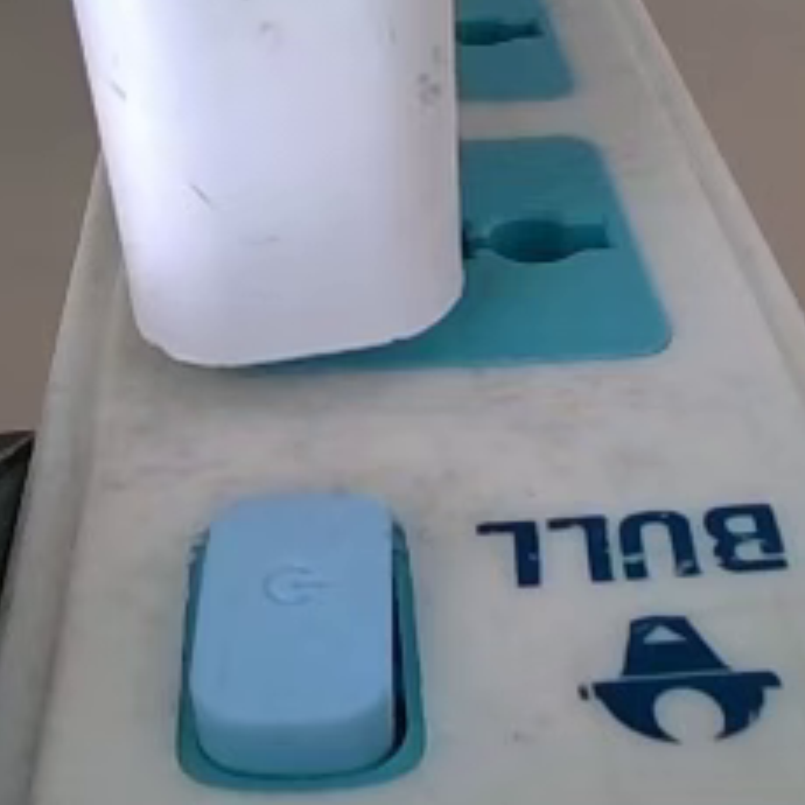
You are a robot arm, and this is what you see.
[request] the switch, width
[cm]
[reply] 1.1 cm
